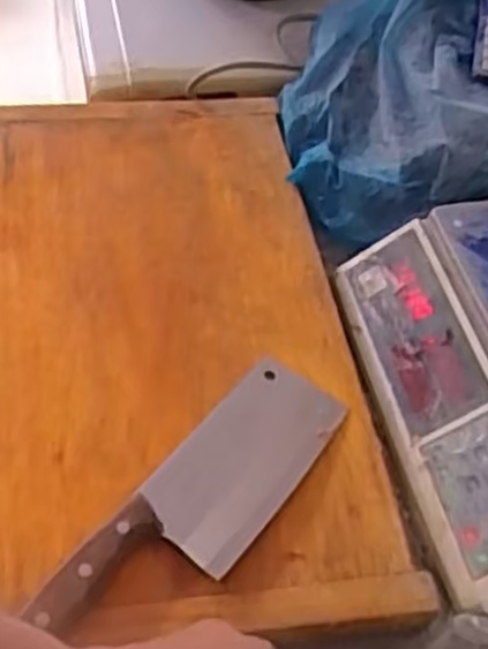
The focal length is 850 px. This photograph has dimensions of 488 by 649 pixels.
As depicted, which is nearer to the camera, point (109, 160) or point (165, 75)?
point (109, 160)

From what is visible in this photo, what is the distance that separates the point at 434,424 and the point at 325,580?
16.7 centimetres

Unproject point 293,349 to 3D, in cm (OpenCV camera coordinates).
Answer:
(4.4, 2.2, 76.5)

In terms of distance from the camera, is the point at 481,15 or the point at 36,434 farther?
the point at 481,15

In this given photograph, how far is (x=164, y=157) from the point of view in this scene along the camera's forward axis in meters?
0.907

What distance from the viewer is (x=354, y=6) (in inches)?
35.82

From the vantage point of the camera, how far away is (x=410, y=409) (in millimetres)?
751

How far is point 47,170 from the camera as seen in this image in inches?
34.71

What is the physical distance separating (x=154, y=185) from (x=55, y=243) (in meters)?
0.130

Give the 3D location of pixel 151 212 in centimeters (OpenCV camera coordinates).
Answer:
(-9.3, -11.3, 85.2)

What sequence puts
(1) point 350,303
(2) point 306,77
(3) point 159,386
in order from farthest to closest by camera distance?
1. (2) point 306,77
2. (1) point 350,303
3. (3) point 159,386

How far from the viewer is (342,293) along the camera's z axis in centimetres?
84.3

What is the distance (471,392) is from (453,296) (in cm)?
9.1

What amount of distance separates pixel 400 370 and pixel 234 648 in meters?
0.423

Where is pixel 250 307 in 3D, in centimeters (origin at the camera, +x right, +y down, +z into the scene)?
(0.6, -1.6, 79.2)

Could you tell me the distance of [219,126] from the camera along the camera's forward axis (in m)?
0.954

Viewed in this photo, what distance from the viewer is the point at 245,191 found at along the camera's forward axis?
2.898 ft

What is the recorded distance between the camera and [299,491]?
68.1 centimetres

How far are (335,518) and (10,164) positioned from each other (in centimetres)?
48.6

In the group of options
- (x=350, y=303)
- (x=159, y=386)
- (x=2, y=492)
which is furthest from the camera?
(x=350, y=303)

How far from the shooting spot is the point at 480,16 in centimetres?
89.7

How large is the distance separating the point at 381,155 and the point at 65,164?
1.083 feet

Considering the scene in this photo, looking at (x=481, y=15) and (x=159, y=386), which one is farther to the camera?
(x=481, y=15)
